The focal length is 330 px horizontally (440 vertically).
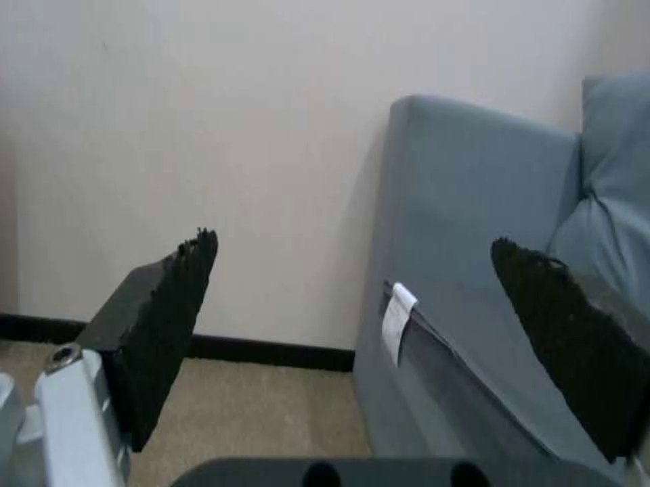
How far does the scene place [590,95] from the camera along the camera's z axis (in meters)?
0.760

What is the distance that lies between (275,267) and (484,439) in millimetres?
608

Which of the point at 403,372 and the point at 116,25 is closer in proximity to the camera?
the point at 403,372

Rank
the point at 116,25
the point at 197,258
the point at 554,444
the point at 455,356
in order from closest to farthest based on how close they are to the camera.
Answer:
1. the point at 197,258
2. the point at 554,444
3. the point at 455,356
4. the point at 116,25

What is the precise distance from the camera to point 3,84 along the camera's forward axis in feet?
2.261

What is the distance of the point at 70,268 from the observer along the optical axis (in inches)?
30.36

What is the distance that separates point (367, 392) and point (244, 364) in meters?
0.332

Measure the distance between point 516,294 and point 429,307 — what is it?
0.430 m

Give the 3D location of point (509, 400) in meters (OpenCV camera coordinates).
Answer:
(0.178, 0.115, 0.316)

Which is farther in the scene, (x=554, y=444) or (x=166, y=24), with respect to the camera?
(x=166, y=24)

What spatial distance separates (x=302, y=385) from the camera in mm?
852

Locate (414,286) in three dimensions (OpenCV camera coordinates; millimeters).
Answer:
(165, 61, 610)

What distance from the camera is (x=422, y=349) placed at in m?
0.472

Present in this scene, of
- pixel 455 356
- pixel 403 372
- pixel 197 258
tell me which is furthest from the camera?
pixel 403 372

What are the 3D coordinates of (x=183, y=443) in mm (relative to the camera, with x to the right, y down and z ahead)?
(-274, 291, 629)

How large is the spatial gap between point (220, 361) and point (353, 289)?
1.254 ft

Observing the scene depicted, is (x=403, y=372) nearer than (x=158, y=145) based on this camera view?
Yes

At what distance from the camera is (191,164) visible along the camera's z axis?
0.779 metres

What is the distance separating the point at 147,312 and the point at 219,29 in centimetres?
78.6

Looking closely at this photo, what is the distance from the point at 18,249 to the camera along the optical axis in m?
0.743

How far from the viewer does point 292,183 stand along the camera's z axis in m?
0.825

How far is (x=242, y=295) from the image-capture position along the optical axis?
85.4 cm

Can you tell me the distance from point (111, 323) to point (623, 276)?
2.608 ft
